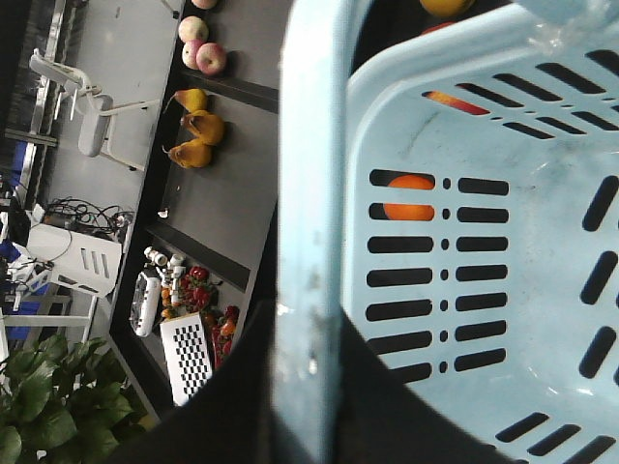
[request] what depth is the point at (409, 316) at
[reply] The distance between the camera and the point at (409, 316) comes out to 26.4 centimetres.
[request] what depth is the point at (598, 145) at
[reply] The distance between the camera and the point at (598, 145) comes out to 26.8 centimetres.
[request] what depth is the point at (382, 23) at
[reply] The distance between the camera and the point at (382, 23) comes out to 78.8 centimetres.
